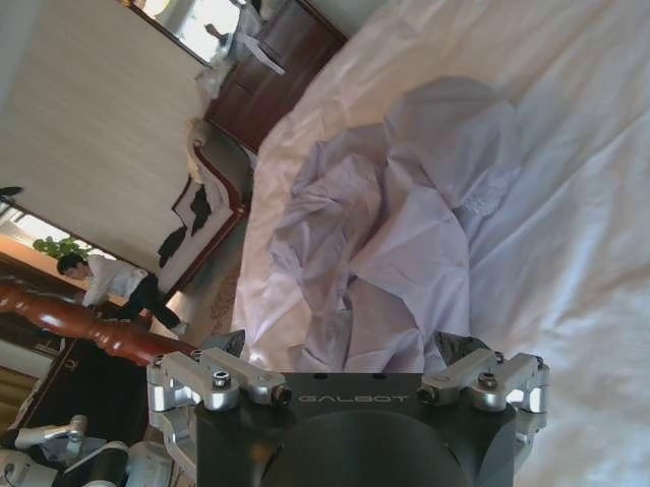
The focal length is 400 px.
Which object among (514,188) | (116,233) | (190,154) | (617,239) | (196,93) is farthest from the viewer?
(116,233)

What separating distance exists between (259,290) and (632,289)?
72.6 centimetres

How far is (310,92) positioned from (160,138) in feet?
8.60

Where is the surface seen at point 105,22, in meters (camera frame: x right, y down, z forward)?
(-1.770, -1.781, 3.173)

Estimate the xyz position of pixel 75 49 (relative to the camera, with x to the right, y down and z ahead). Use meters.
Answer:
(-2.074, -1.619, 3.274)

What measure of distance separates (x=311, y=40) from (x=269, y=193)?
2.05 m

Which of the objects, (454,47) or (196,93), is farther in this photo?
(196,93)

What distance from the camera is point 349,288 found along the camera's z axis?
506 millimetres

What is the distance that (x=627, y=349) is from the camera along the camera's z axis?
1.020 ft

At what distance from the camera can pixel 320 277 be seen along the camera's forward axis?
0.67 metres

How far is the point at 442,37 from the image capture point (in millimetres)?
872

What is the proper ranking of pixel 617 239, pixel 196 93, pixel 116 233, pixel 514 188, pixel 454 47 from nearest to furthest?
pixel 617 239
pixel 514 188
pixel 454 47
pixel 196 93
pixel 116 233

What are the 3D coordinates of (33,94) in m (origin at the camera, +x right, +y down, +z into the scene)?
(-2.567, -1.317, 3.453)

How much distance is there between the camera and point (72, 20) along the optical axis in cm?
315.7

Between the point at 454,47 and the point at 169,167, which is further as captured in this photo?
the point at 169,167

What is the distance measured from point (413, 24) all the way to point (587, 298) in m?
0.99

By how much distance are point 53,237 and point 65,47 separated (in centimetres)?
208.4

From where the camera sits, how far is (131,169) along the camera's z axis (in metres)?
3.91

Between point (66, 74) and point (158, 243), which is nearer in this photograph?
point (66, 74)

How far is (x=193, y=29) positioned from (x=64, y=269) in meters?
2.33

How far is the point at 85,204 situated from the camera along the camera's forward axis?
4.10m

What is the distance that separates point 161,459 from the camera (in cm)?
225.6

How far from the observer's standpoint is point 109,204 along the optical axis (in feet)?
13.50
